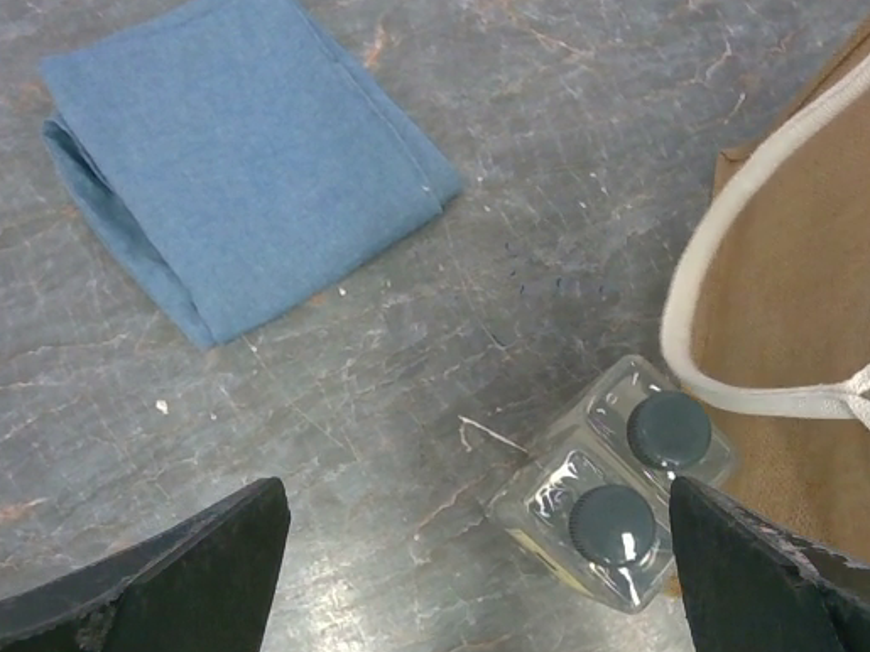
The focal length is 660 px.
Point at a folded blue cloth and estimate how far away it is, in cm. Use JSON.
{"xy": [237, 156], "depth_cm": 45.1}
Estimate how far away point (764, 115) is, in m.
0.527
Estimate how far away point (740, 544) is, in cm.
10.5
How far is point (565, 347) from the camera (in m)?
0.477
